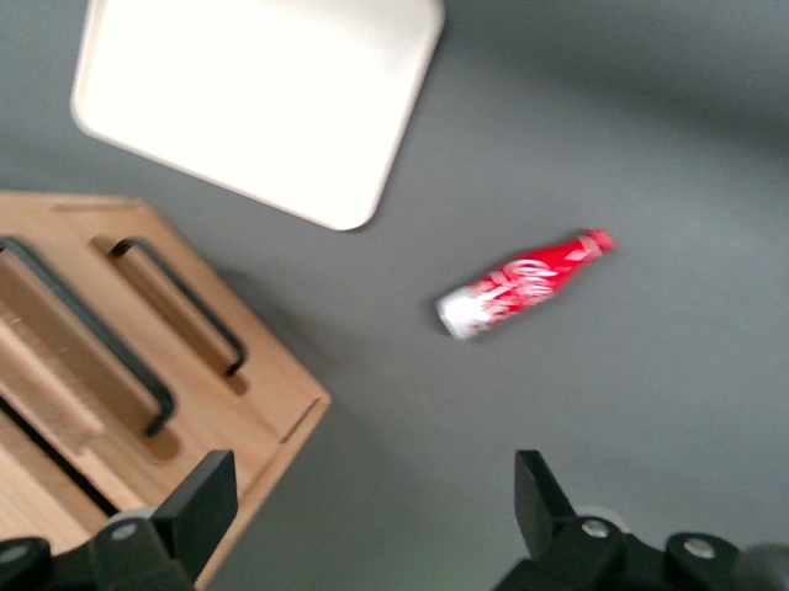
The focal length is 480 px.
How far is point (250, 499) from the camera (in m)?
0.372
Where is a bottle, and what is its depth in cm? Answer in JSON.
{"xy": [524, 282], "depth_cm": 49.7}
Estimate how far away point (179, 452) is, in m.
0.333
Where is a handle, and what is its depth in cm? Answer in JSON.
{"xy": [9, 243], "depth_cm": 30.6}
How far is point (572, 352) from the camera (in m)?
0.557
